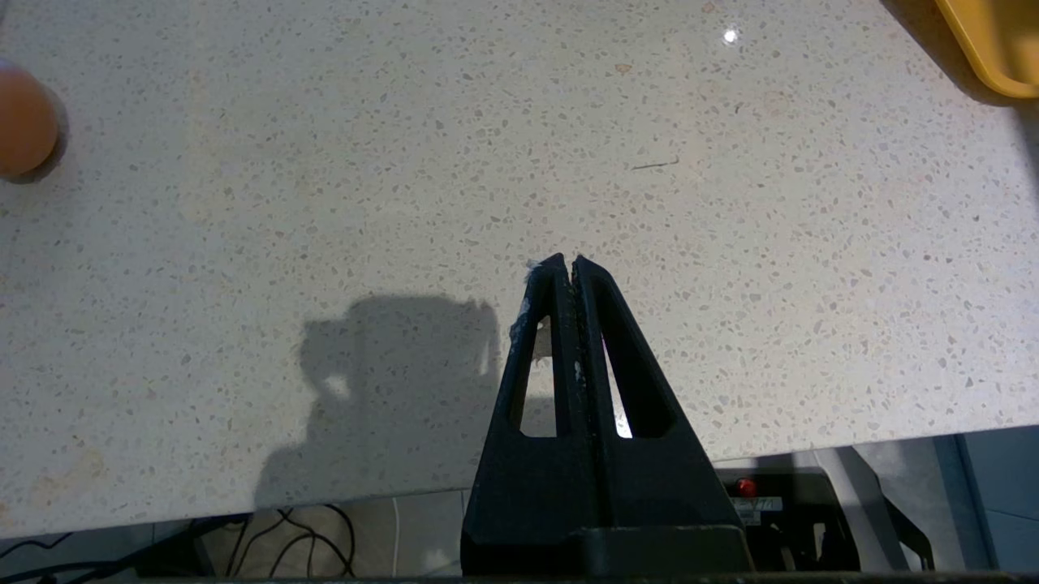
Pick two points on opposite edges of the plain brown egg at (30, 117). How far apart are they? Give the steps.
Real size ≈ 4.7 cm
Edge pixels: (30, 75), (30, 173)
Size in pixels = 173 − 75 = 98 px
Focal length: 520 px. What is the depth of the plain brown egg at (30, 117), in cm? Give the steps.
Distance = focal length × real size ÷ size in pixels = 520 × 4.7 ÷ 98 = 24.9 cm
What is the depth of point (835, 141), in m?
0.27
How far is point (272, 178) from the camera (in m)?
0.26
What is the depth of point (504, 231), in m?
0.26
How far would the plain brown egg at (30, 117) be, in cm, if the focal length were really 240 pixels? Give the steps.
Distance = focal length × real size ÷ size in pixels = 240 × 4.7 ÷ 98 = 11.5 cm
